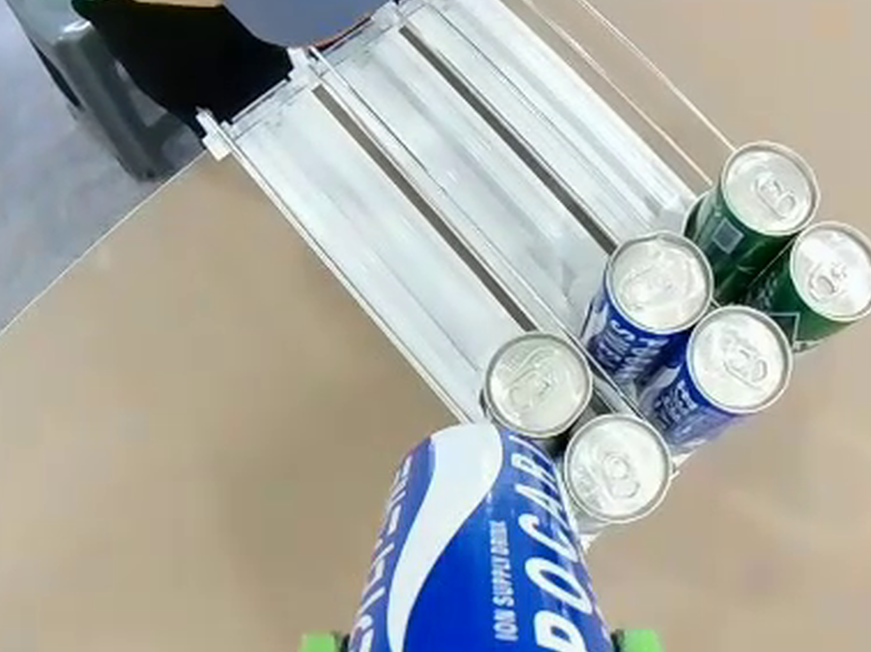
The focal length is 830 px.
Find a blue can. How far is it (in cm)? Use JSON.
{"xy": [729, 372], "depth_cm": 37.6}
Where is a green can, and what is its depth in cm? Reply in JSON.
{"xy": [761, 206], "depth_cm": 39.0}
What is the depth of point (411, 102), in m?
0.545
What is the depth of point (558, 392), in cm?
39.3
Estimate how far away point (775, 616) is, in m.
0.499
